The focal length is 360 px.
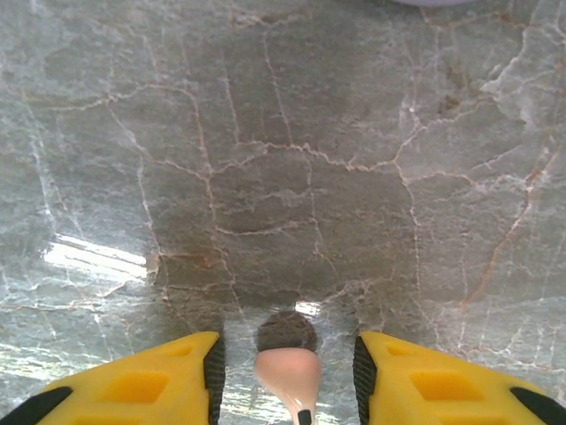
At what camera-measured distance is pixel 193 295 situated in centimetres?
8.9

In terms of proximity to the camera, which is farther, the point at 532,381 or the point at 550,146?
the point at 532,381

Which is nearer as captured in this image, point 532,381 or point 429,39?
point 429,39

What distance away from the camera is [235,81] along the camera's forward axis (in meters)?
0.071

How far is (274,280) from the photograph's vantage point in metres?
0.088

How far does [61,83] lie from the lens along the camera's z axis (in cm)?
7.1

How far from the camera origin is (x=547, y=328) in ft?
0.310

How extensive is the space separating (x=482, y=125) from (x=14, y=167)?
0.099 m

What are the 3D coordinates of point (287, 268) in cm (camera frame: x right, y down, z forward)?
(0.1, 1.3, 8.6)

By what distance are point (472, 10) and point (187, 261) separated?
7.9cm

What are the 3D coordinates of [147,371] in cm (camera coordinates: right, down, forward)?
(-2.6, 3.1, 7.0)

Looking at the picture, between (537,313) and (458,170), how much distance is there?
1.87 inches

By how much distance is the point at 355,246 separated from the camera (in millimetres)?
85

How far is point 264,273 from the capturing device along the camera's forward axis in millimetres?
87

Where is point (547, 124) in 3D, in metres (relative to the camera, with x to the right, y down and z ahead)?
(0.056, -0.019, 0.075)

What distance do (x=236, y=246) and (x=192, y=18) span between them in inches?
1.87

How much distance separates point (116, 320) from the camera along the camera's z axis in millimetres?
91

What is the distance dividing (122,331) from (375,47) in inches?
3.48

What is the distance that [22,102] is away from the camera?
7.2 cm

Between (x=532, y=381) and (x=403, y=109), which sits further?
(x=532, y=381)

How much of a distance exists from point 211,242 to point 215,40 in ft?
0.139
